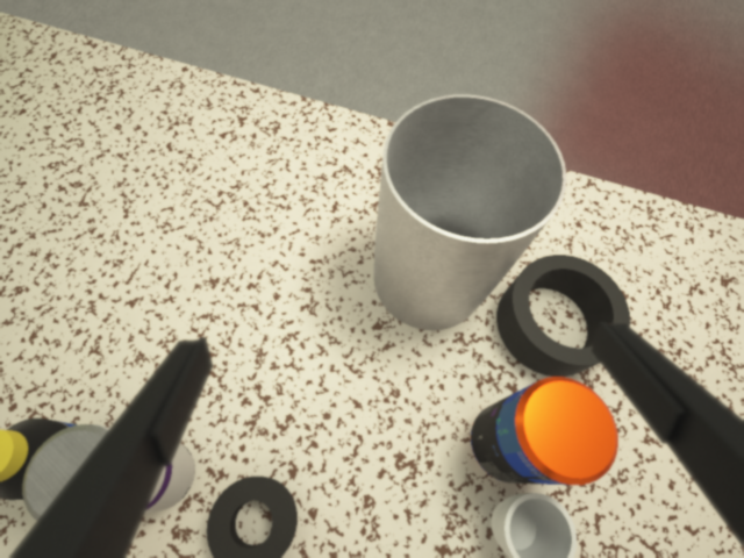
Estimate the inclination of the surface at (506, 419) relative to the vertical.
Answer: 0 degrees
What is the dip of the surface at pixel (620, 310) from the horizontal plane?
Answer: 1 degree
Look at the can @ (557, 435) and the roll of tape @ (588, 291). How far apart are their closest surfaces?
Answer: 39 mm
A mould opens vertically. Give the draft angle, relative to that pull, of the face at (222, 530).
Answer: 90 degrees
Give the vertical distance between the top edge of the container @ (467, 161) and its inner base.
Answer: 172 mm
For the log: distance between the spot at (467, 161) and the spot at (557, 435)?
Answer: 222 mm
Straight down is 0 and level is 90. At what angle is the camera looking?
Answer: 25 degrees
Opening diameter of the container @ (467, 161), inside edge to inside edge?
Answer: 116 mm
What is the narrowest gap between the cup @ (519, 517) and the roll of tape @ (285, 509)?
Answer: 153 mm
